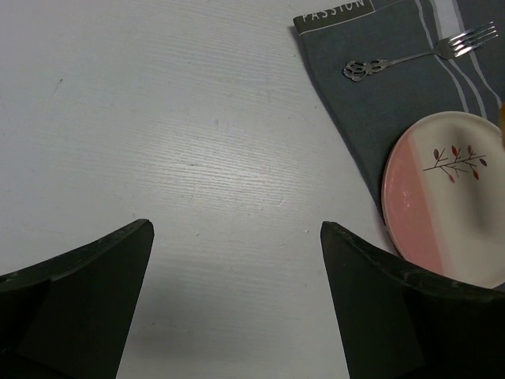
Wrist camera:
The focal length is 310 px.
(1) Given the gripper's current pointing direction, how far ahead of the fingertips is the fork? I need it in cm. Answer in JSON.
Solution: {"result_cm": 30}
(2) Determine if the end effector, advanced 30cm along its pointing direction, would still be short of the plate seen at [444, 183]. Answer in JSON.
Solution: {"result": false}
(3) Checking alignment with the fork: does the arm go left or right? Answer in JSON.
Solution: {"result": "right"}
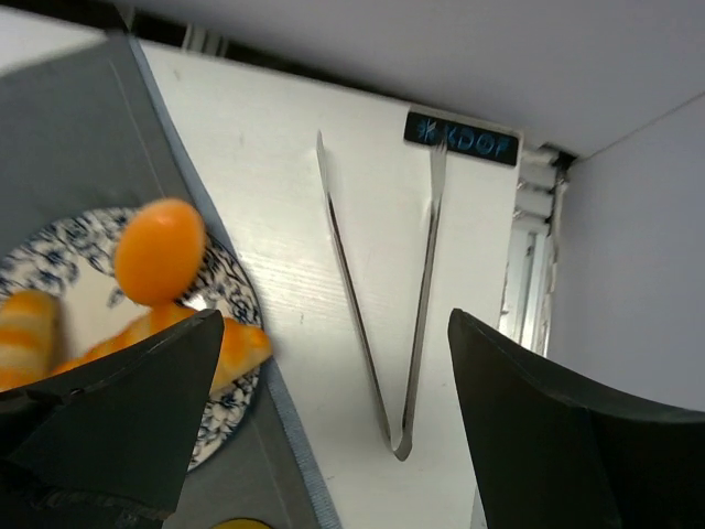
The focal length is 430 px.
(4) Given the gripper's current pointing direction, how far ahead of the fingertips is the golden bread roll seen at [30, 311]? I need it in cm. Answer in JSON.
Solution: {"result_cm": 9}
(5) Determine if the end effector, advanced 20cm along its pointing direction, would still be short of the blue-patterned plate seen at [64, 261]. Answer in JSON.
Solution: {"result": false}
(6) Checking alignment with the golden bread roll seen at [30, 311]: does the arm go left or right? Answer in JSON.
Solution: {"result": "left"}
